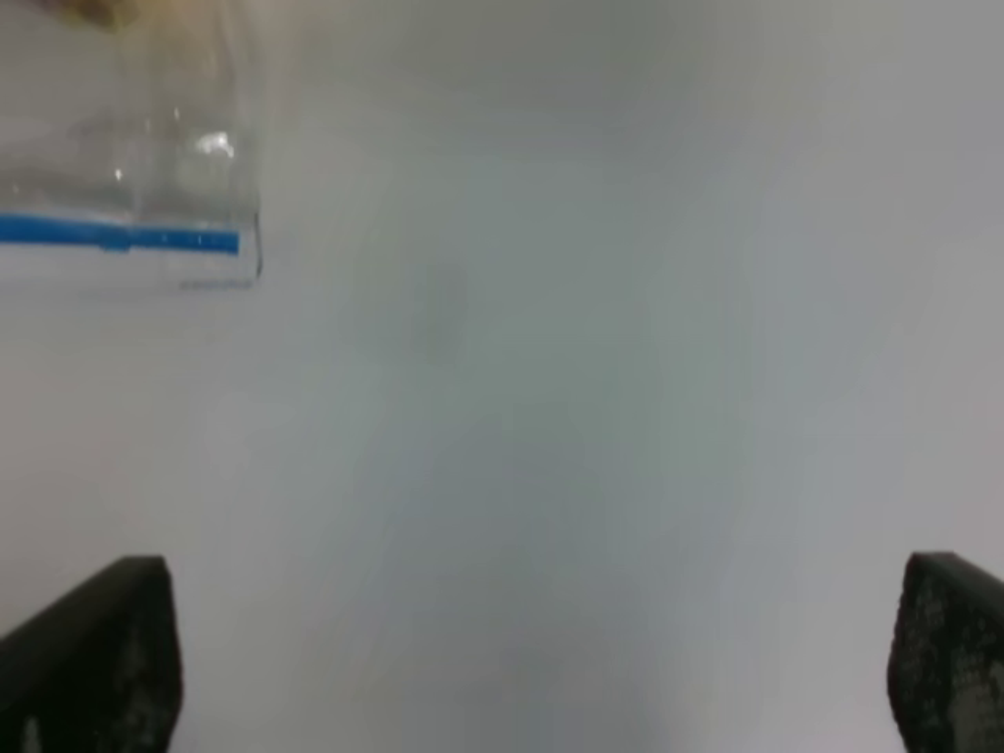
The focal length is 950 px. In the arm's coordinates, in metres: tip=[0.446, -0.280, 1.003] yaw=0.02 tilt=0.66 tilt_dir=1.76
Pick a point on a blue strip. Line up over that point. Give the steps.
Blue strip: pixel (19, 228)
Going straight down, the gripper lands at: (580, 622)
Offset right in the picture ~ -0.225 m
Offset up in the picture ~ 0.160 m
Picture right, in the arm's axes = (cos(yaw), sin(yaw)) = (cos(0.02), sin(0.02)) = (1.000, 0.020)
Picture up, in the arm's axes = (-sin(yaw), cos(yaw)) = (-0.020, 1.000)
Move = offset right * picture right + offset up * picture up = -0.225 * (1.000, 0.020) + 0.160 * (-0.020, 1.000) = (-0.228, 0.155) m
Target = tip + move = (0.446, -0.280) + (-0.228, 0.155) = (0.218, -0.125) m
Length of the move = sqrt((-0.228)**2 + 0.155**2) = 0.276 m
Lined up already (within 0.02 m)? 0.276 >= 0.02, so no
